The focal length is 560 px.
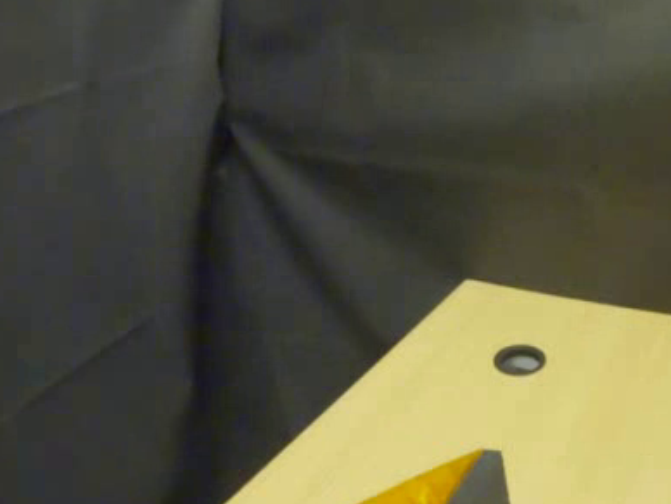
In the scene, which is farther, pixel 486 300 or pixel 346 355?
pixel 346 355

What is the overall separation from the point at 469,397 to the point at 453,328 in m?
0.135

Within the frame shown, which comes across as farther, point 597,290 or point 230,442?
point 230,442

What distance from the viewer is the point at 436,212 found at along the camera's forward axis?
0.714 m

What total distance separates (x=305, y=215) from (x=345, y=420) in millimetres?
430

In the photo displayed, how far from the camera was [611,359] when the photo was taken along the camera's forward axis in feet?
1.734

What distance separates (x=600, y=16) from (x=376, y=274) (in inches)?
20.44

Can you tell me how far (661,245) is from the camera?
0.527 metres

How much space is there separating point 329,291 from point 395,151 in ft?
1.039

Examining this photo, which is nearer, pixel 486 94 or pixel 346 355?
pixel 486 94

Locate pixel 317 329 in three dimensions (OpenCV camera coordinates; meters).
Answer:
(-0.038, 0.150, 0.975)

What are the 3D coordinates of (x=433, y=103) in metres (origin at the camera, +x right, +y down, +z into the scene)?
(0.111, -0.204, 0.649)

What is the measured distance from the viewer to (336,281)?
2.971 ft

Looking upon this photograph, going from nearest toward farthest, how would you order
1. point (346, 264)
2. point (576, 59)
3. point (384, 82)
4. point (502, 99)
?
point (576, 59) < point (502, 99) < point (384, 82) < point (346, 264)

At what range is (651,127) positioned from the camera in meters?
0.481

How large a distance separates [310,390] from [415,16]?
0.751m

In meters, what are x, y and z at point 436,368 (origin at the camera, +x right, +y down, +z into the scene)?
(0.103, 0.141, 0.586)

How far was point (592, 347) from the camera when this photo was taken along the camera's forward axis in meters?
0.555

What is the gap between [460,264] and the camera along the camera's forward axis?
0.726 metres

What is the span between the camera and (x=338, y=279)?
2.955ft

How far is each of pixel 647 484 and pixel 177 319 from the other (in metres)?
0.725

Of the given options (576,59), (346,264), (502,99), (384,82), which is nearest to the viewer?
(576,59)

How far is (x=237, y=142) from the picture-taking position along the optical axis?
936 millimetres
